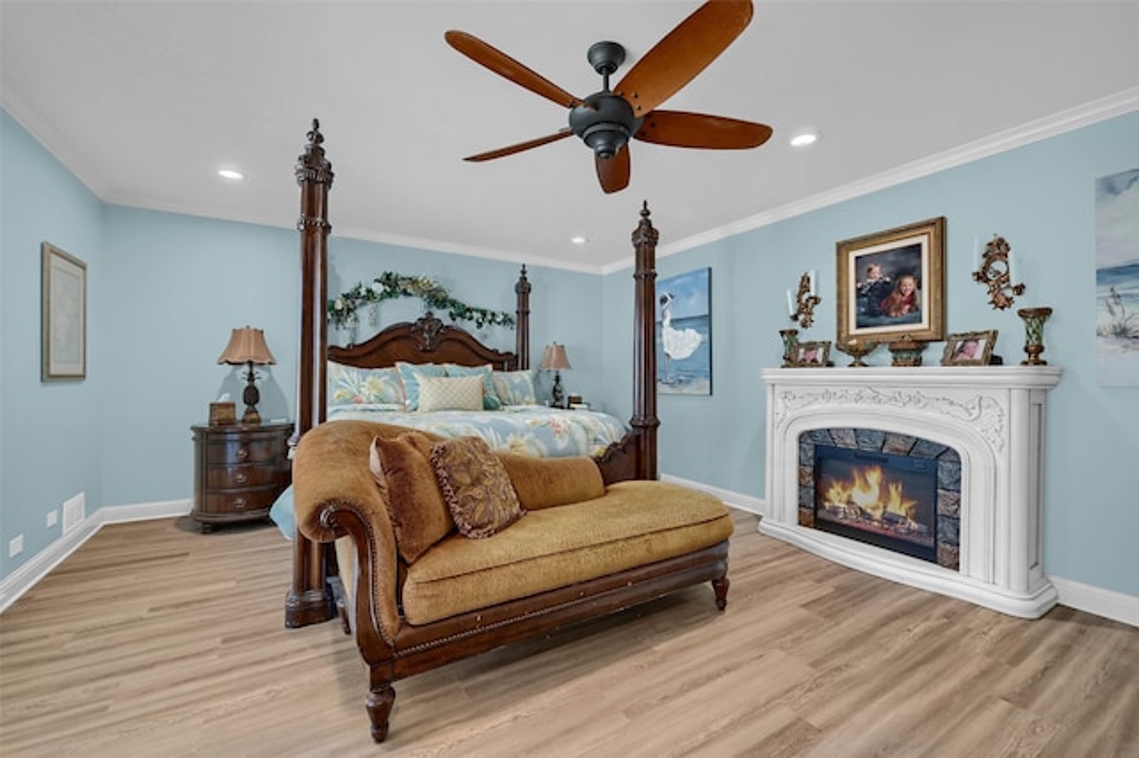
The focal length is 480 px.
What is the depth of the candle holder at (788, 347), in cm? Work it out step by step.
Opposite edges: (788, 328), (791, 367)
Actual span ≈ 31.1 cm
Apparent span = √((791 - 788)² + (367 - 328)²) = 39 px
Depth = focal length × actual span / apparent span = 480 × 31.1 / 39 = 382.8 cm
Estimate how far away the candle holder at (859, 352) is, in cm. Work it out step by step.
Opposite edges: (836, 345), (878, 345)
Actual span ≈ 29.7 cm
Apparent span = 878 - 836 = 42 px
Depth = focal length × actual span / apparent span = 480 × 29.7 / 42 = 339.4 cm
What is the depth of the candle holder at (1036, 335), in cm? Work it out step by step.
Opposite edges: (1034, 306), (1037, 365)
Actual span ≈ 31.5 cm
Apparent span = √((1037 - 1034)² + (365 - 306)²) = 59 px
Depth = focal length × actual span / apparent span = 480 × 31.5 / 59 = 256.3 cm
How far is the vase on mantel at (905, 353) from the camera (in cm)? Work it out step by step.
Opposite edges: (887, 345), (927, 345)
Actual span ≈ 25.9 cm
Apparent span = 927 - 887 = 40 px
Depth = focal length × actual span / apparent span = 480 × 25.9 / 40 = 310.8 cm
